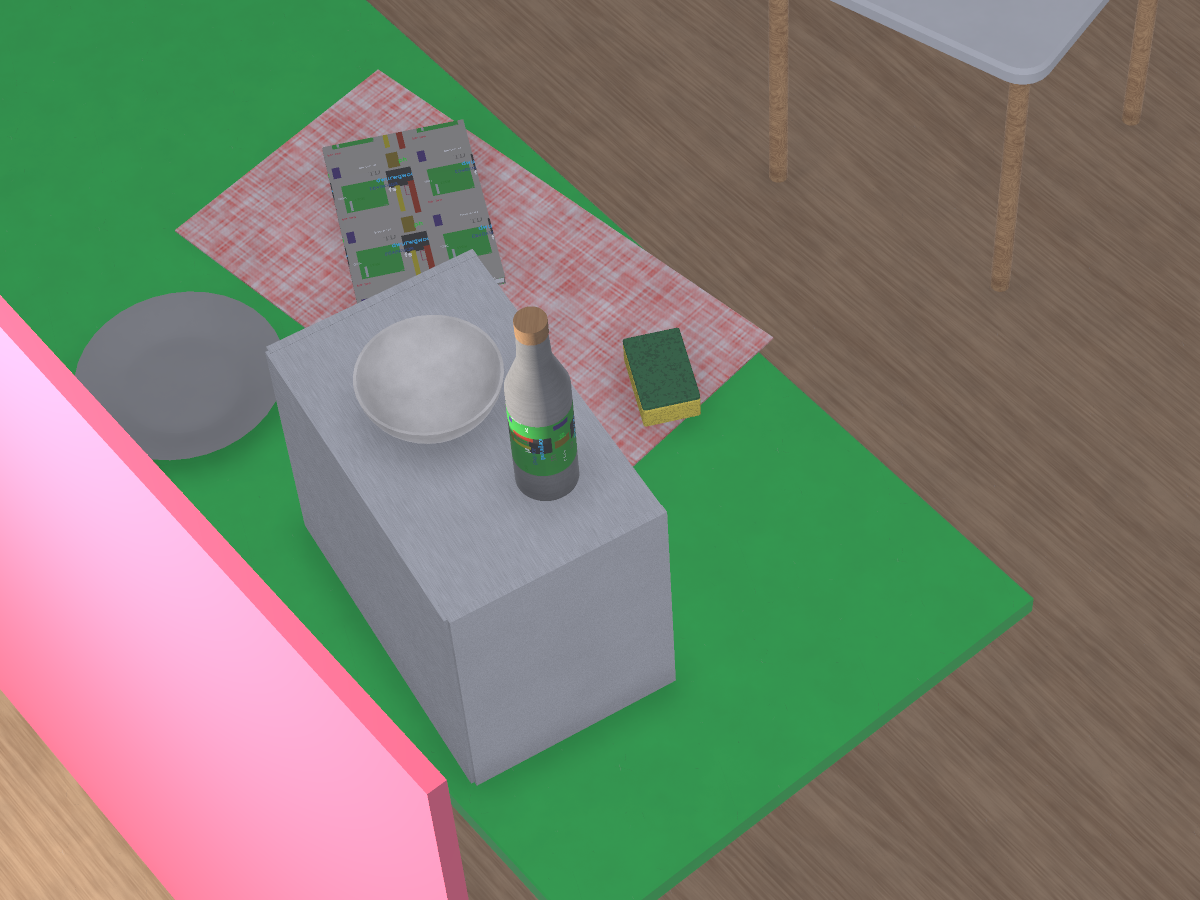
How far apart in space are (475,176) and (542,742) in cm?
74.6

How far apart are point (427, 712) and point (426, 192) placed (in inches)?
26.72

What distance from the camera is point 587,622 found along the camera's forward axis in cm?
274.9

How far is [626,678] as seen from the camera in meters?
2.865

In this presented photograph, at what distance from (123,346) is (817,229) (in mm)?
1386

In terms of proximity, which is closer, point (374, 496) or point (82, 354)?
point (374, 496)

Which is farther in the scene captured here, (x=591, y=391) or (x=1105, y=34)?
(x=1105, y=34)

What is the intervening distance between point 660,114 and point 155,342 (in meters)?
1.408

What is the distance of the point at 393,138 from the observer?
131.85 inches

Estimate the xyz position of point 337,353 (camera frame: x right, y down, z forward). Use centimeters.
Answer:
(-25.2, -9.3, 280.9)

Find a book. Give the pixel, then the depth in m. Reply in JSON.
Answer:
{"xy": [409, 205], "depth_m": 3.289}

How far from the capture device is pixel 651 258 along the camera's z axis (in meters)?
3.242

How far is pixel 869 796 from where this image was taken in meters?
3.725

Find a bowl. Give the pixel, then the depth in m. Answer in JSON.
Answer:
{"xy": [428, 378], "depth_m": 2.780}

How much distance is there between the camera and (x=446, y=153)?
10.931 feet

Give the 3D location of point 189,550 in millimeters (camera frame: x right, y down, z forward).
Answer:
(-354, 87, 2526)

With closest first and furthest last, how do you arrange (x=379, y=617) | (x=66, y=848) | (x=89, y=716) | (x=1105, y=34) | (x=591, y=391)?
1. (x=379, y=617)
2. (x=591, y=391)
3. (x=89, y=716)
4. (x=66, y=848)
5. (x=1105, y=34)

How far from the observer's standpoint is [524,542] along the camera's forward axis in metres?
2.670

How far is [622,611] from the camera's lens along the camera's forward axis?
2768mm
